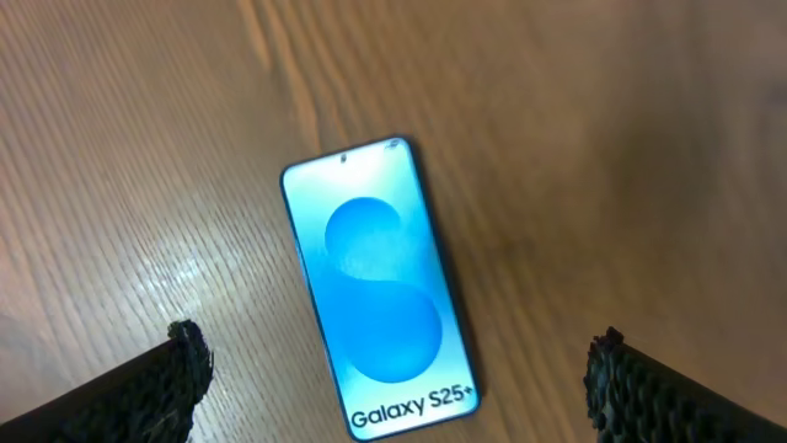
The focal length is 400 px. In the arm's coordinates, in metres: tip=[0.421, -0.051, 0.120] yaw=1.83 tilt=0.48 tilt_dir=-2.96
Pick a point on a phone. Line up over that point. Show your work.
Phone: at (378, 284)
Spot straight below the gripper: (385, 288)
Offset right in the image ~ -0.005 m
Offset up in the image ~ 0.002 m
Image right, in the arm's axes = (cos(yaw), sin(yaw)) = (cos(1.83), sin(1.83)) = (-0.256, 0.967)
Image up, in the arm's axes = (-sin(yaw), cos(yaw)) = (-0.967, -0.256)
Move = offset right * image right + offset up * image up = -0.005 * (-0.256, 0.967) + 0.002 * (-0.967, -0.256) = (-0.001, -0.005) m
New position = tip + move = (0.421, -0.051) + (-0.001, -0.005) = (0.420, -0.056) m
Distance to move = sqrt((-0.001)**2 + (-0.005)**2) = 0.005 m
Lined up to begin with (within 0.02 m)? 0.005 < 0.02, so yes
